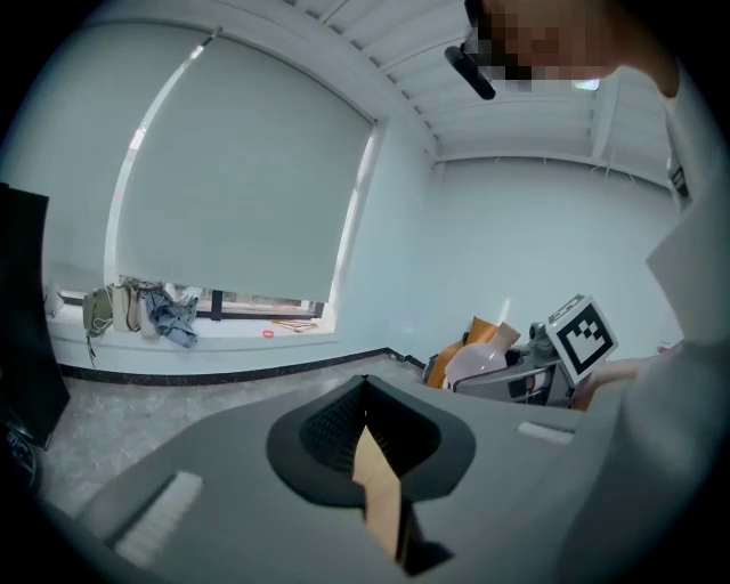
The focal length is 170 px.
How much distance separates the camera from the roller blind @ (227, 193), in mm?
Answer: 854 mm
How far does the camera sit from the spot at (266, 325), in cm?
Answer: 123.0 cm
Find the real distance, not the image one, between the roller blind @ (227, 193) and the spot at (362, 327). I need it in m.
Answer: 1.632 m
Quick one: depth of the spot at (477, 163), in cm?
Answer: 163.6 cm
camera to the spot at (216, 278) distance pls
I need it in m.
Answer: 0.947 m
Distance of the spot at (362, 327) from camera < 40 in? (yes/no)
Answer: no
